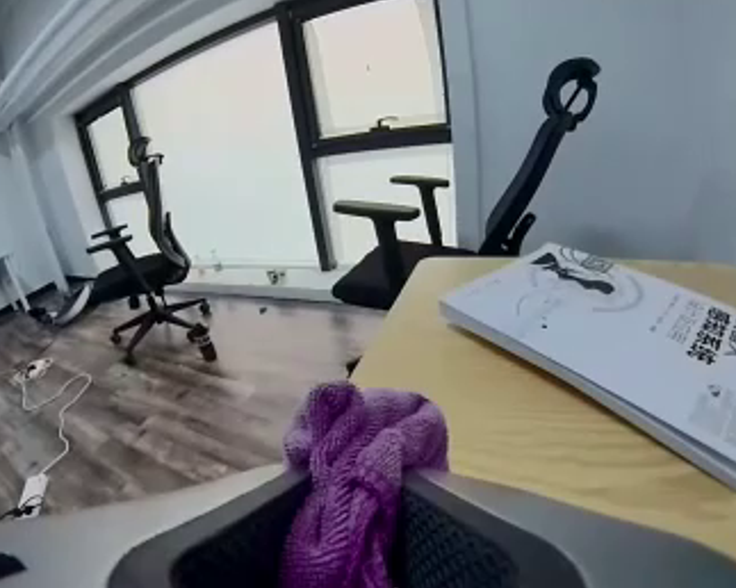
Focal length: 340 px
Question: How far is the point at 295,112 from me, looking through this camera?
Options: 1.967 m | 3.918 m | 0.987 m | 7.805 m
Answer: 1.967 m

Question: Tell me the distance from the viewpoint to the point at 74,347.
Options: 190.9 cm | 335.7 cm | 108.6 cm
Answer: 190.9 cm

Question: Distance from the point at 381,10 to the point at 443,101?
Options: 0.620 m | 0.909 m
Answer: 0.620 m

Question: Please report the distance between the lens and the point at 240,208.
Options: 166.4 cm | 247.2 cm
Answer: 247.2 cm

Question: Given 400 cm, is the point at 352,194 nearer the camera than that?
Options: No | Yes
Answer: Yes

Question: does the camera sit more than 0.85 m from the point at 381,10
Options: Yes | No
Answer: Yes

